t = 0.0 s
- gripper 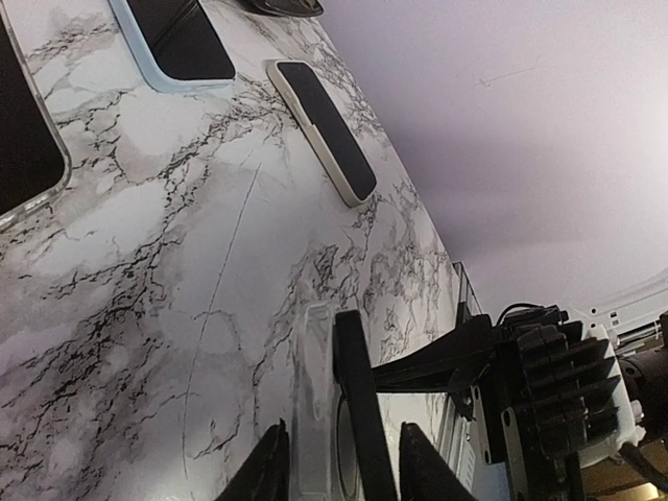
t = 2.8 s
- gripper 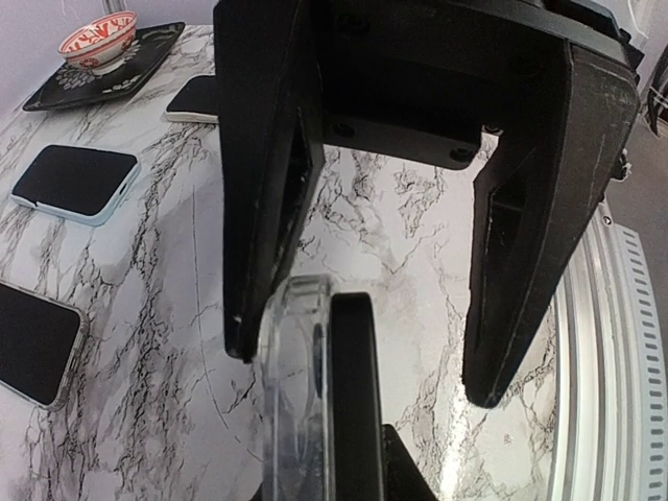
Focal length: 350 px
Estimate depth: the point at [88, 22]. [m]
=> Approximately 0.440m.
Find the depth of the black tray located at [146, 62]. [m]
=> Approximately 0.361m.
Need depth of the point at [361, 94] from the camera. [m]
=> Approximately 0.096m.
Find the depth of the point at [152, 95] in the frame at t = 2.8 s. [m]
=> Approximately 0.337m.
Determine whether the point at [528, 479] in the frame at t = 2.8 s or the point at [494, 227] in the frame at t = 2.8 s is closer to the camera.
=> The point at [494, 227] in the frame at t = 2.8 s.
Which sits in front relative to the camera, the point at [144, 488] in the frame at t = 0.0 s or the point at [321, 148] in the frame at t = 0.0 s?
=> The point at [144, 488] in the frame at t = 0.0 s.
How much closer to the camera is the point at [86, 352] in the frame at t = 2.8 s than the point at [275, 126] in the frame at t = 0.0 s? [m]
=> 0.064m.
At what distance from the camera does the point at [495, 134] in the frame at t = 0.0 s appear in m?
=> Approximately 0.521m.
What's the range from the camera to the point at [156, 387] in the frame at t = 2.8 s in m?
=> Approximately 0.185m.
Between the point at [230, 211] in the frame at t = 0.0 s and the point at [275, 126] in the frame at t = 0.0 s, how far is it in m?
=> Approximately 0.101m.
